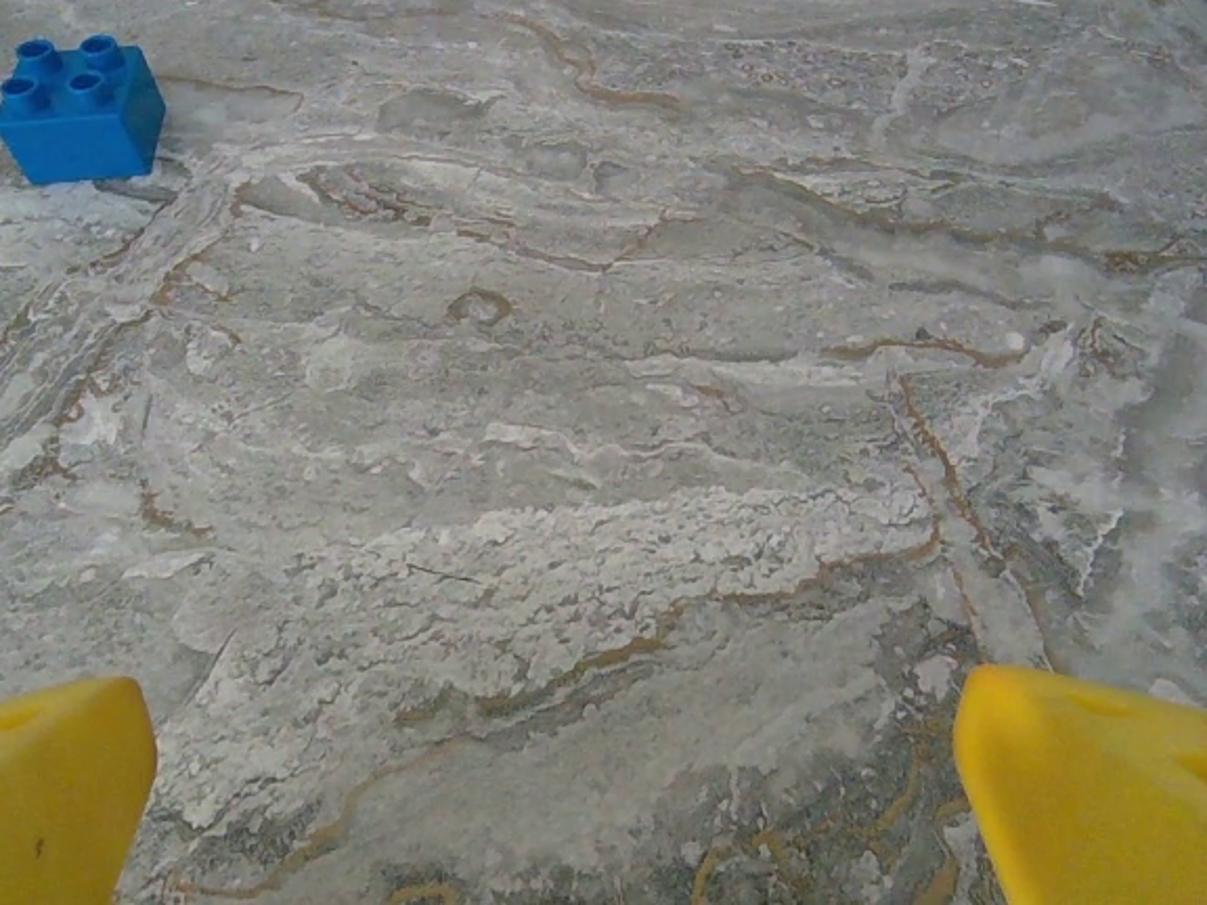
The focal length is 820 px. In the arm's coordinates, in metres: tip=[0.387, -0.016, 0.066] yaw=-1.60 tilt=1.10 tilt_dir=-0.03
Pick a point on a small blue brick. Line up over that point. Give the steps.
Small blue brick: pixel (78, 109)
Going straight down, the gripper lands at: (555, 807)
Error right in the picture ≈ -0.119 m
Error up in the picture ≈ 0.157 m
Picture right, in the arm's axes = (cos(yaw), sin(yaw)) = (cos(-1.60), sin(-1.60)) = (-0.029, -1.000)
Picture up, in the arm's axes = (-sin(yaw), cos(yaw)) = (1.000, -0.029)
Move = error right * picture right + error up * picture up = -0.119 * (-0.029, -1.000) + 0.157 * (1.000, -0.029) = (0.160, 0.114) m
Target = tip + move = (0.387, -0.016) + (0.160, 0.114) = (0.547, 0.098) m
Length of the move = sqrt(0.160^2 + 0.114^2) = 0.196 m
Lined up to begin with (within 0.02 m)? 0.196 >= 0.02, so no
